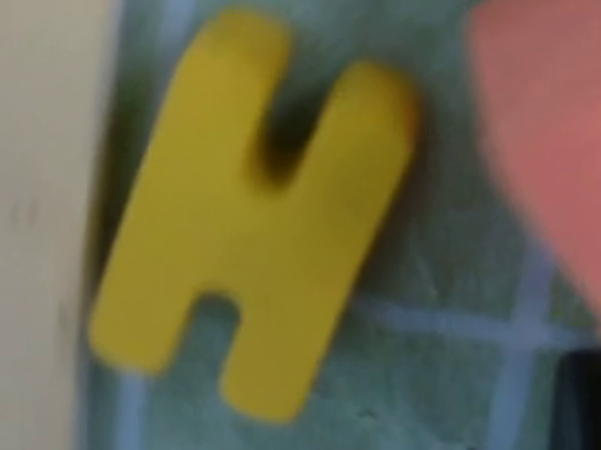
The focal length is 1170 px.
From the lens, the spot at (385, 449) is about 12.8 centimeters away.
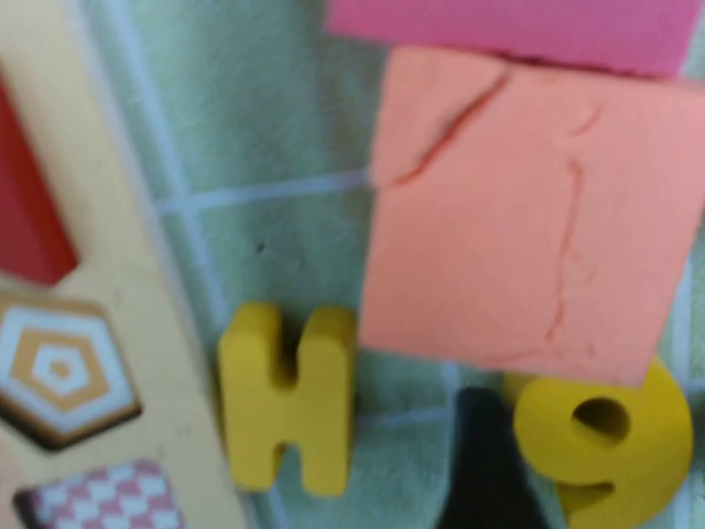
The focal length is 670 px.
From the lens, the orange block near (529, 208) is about 7.7 centimeters away.
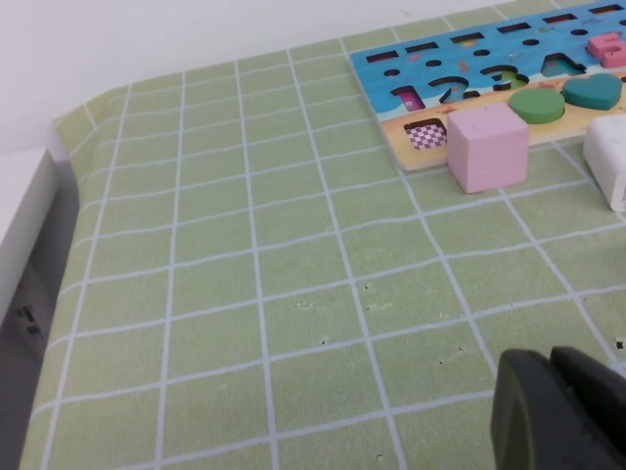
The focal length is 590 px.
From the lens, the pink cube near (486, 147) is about 33.1 centimeters away.
